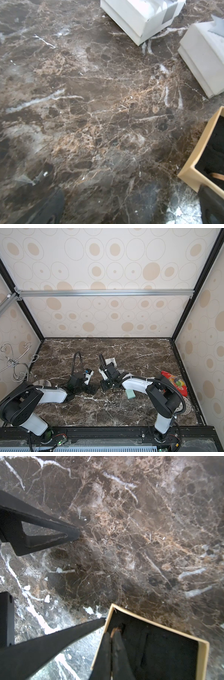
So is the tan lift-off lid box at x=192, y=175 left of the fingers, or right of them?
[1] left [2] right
2
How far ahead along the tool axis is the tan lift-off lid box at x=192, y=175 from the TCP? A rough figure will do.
1 centimeter
